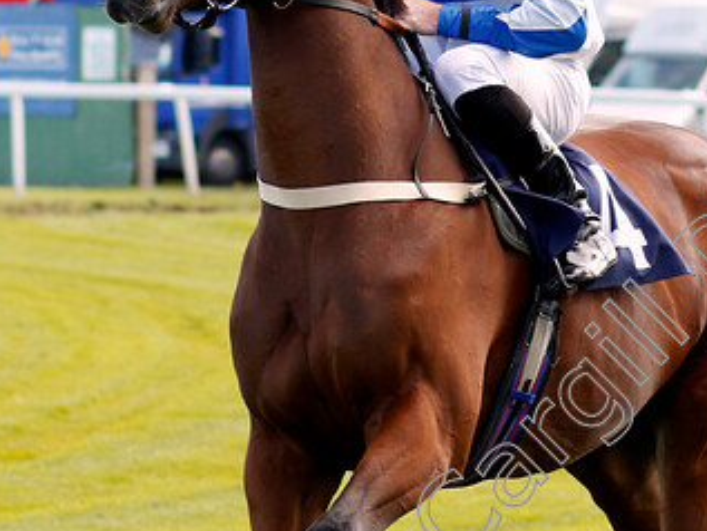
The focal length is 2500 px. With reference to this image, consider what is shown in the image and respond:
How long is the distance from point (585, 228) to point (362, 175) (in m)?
0.61

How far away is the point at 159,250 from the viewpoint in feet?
54.0

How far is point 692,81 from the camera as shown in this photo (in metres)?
23.5

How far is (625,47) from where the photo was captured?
80.5 feet

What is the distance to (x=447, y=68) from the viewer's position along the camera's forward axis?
16.8 ft

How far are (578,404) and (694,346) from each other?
17.9 inches

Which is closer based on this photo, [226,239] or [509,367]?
[509,367]

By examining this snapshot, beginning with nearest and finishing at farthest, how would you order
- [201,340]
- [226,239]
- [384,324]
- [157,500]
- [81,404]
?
[384,324]
[157,500]
[81,404]
[201,340]
[226,239]

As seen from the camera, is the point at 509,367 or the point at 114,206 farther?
the point at 114,206

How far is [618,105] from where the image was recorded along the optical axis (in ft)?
71.1

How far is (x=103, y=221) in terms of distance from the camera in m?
17.9

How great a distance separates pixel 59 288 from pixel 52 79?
872 centimetres

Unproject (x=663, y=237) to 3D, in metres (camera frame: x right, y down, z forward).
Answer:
(0.68, -0.06, 5.43)

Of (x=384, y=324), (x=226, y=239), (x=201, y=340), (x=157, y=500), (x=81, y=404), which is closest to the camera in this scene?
(x=384, y=324)

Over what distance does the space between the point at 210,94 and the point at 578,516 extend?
29.8ft

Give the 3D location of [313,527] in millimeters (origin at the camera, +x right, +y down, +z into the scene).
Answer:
(-72, 470, 4487)

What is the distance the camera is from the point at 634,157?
5743 millimetres

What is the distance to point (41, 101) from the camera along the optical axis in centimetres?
2211

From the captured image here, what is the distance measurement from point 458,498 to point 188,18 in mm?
4926

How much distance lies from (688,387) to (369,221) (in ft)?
3.69

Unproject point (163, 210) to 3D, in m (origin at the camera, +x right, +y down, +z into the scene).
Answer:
(-1.43, -0.41, 18.92)

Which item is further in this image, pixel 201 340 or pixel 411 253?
pixel 201 340

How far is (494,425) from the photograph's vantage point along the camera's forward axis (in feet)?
16.8
